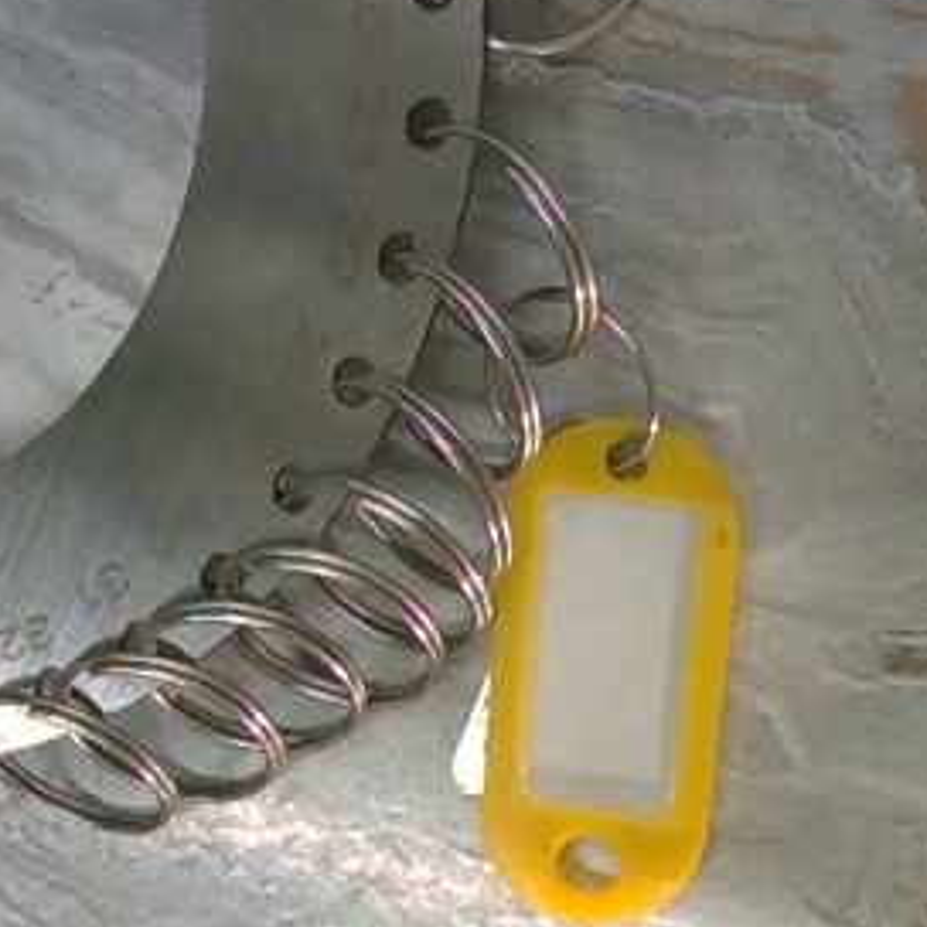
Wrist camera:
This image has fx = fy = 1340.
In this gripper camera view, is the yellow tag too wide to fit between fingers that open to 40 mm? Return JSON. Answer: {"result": false}
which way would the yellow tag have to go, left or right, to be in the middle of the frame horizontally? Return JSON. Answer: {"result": "left"}
